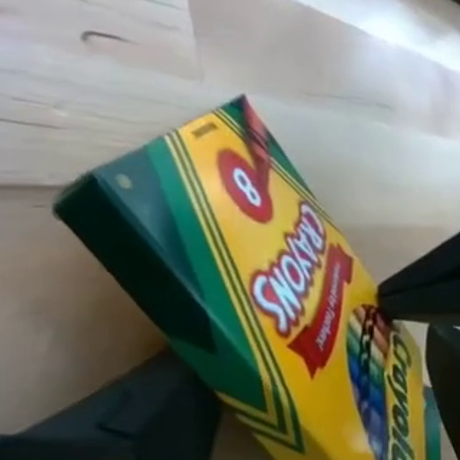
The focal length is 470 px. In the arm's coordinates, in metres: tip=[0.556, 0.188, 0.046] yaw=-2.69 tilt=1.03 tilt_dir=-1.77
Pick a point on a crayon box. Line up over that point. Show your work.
Crayon box: at (268, 307)
Spot straight below the gripper: (327, 340)
Offset right in the picture ≈ -0.028 m
Offset up in the picture ≈ -0.001 m
Picture right, in the arm's axes = (cos(yaw), sin(yaw)) = (cos(-2.69), sin(-2.69)) = (-0.900, -0.436)
Picture up, in the arm's axes = (-sin(yaw), cos(yaw)) = (0.436, -0.900)
Move = offset right × picture right + offset up × picture up = -0.028 × (-0.900, -0.436) + (-0.001) × (0.436, -0.900) = (0.025, 0.013) m
New position = tip + move = (0.556, 0.188) + (0.025, 0.013) = (0.581, 0.201) m
Distance to move = √(0.025² + 0.013²) = 0.028 m
Lined up already (within 0.02 m)? 0.028 ≥ 0.02, so no
